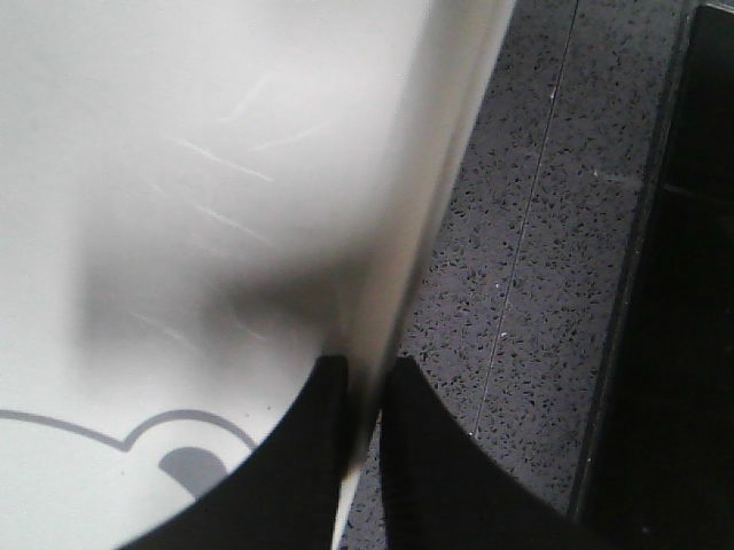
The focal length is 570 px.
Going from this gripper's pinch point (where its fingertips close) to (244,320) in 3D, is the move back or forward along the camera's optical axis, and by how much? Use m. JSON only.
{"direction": "forward", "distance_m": 0.022}

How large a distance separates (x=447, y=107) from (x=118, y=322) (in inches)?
3.85

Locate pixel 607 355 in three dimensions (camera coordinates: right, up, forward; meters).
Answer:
(0.113, -0.049, 0.273)

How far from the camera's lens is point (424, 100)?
143 mm

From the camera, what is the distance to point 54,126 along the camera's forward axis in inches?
5.34

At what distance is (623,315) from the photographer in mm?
274

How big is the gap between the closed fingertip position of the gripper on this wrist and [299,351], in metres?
0.03

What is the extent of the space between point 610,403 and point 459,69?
0.643 feet

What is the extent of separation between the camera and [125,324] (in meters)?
0.14

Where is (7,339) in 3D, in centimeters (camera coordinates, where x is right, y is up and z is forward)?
(-8.5, -2.0, 13.5)

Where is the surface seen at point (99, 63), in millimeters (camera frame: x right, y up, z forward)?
(-64, 45, 137)

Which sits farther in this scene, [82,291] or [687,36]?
[687,36]

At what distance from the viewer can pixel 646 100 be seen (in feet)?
0.94

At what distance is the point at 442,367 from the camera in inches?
10.51

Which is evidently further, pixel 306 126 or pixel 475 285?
pixel 475 285

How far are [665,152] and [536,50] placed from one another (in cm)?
8.0

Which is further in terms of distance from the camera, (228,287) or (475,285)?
(475,285)

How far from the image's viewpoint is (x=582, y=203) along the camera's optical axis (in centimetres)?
28.0

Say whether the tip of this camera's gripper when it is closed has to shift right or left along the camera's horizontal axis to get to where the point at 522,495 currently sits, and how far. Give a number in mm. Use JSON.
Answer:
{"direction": "right", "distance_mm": 19}

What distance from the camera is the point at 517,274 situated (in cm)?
27.2

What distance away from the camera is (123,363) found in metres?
0.14

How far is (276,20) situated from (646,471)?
10.29 inches

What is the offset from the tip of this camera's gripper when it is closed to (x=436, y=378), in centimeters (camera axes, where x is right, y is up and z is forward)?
(3.1, -2.9, 14.6)

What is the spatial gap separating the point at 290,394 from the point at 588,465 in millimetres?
188

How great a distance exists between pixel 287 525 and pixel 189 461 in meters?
0.09
